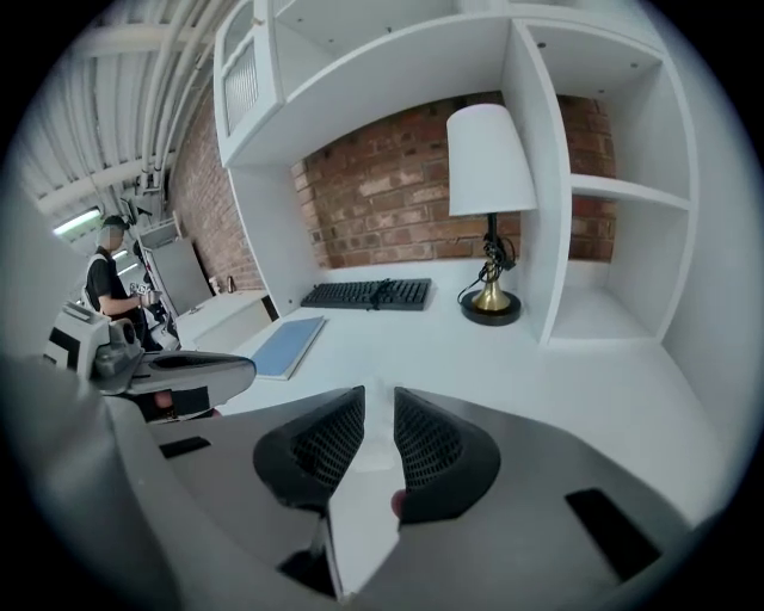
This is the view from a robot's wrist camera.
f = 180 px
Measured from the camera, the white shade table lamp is 203 mm away.
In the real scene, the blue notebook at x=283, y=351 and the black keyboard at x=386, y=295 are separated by 292 mm, point to point.
